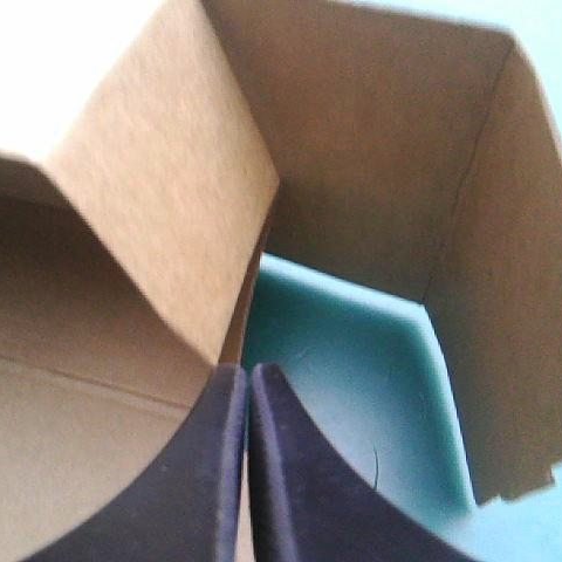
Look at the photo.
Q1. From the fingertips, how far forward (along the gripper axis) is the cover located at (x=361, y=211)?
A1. 157 millimetres

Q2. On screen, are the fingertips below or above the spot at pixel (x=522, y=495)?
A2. above

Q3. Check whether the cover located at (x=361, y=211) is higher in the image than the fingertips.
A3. yes

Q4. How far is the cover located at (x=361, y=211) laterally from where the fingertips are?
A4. right: 55 millimetres

